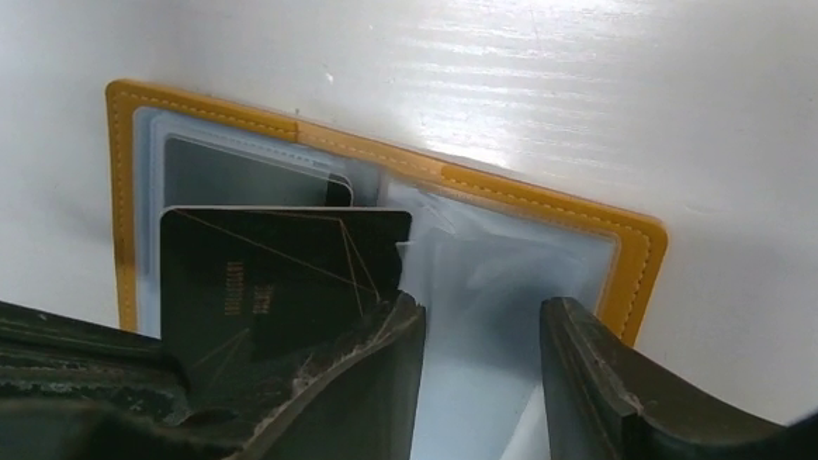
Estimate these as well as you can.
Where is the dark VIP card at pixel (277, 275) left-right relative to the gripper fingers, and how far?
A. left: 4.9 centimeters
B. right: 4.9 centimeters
A

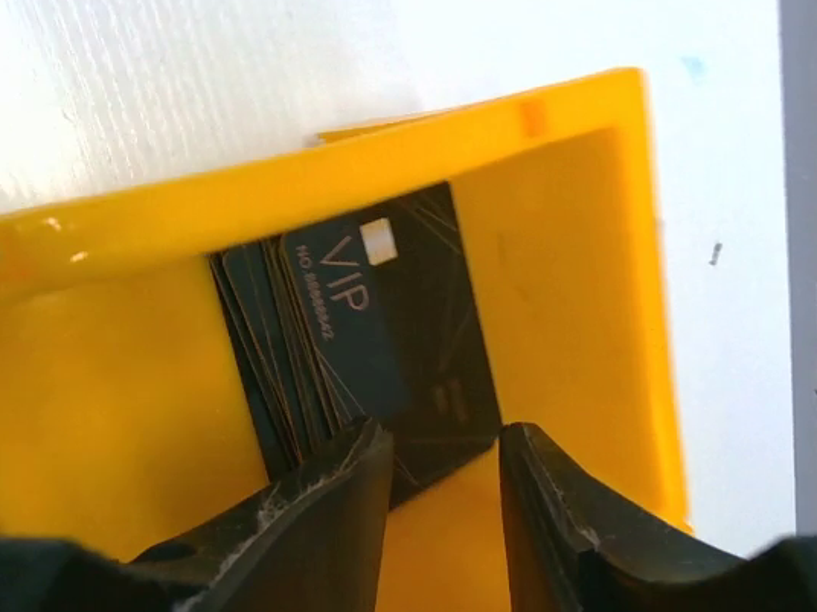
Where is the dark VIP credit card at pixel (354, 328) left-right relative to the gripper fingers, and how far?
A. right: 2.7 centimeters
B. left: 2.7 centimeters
B

